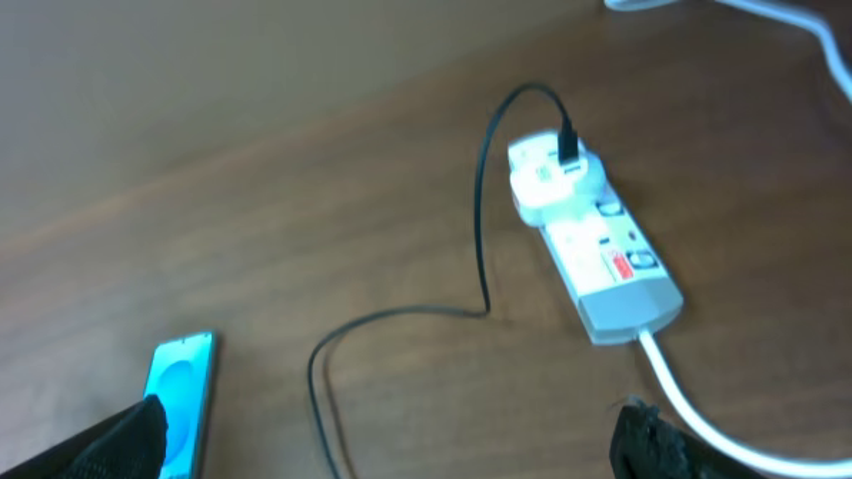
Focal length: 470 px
> The phone: still ahead of the fingertips after they advance 100 mm in the direction they face? Write 1 for yes and 0 for no.
1
> Should the end effector go left or right so it's aligned with the phone?
Left
